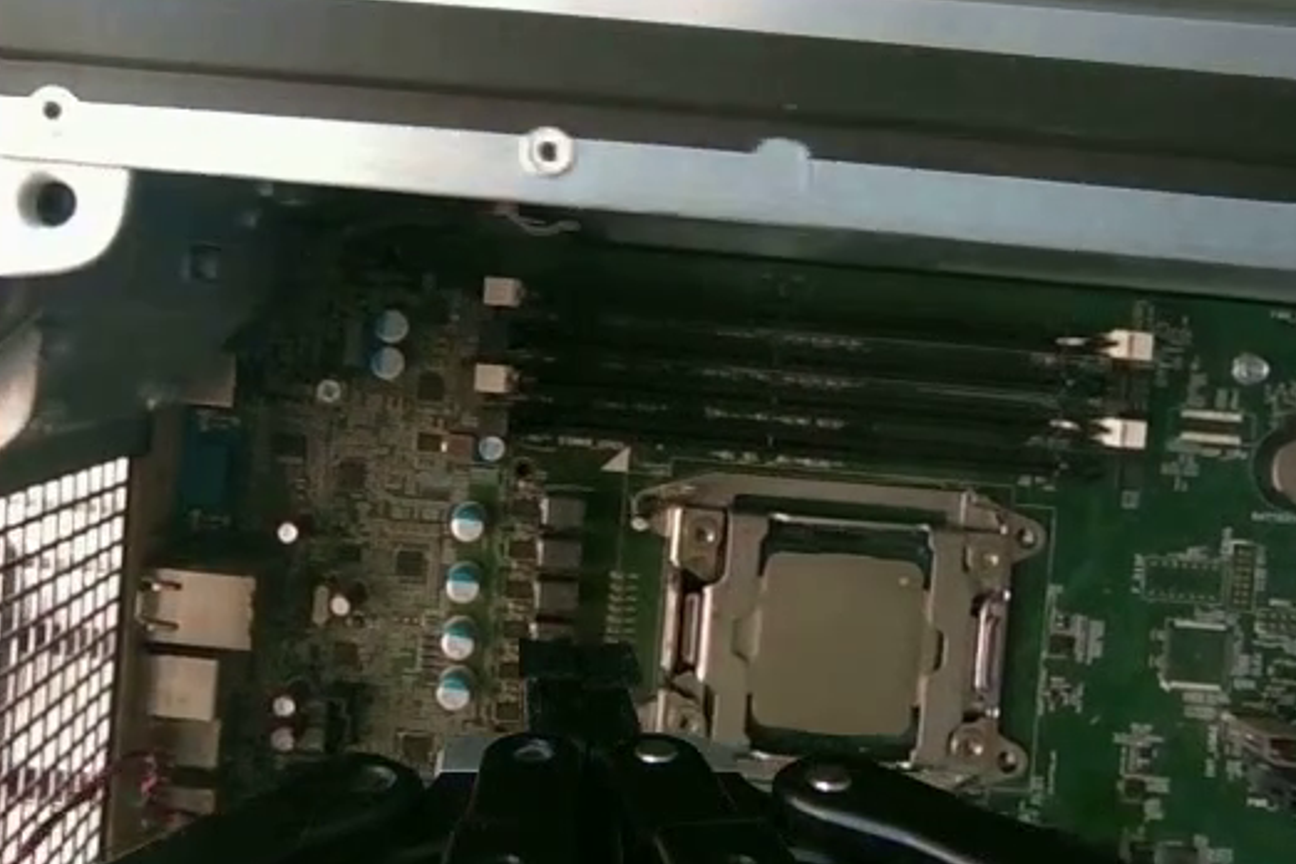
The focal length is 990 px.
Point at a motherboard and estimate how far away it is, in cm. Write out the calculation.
Pixel: (969, 532)
Endpoints: (732, 754), (779, 262)
Span in the image = sqrt((779 - 732)^2 + (754 - 262)^2) = 494 px
Physical span ≈ 12.3 cm
Distance = focal length * physical span / span in the image = 990 * 12.3 / 494 = 24.6 cm
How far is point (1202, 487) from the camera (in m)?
0.25
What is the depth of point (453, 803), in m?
0.11
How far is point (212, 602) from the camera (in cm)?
22.2
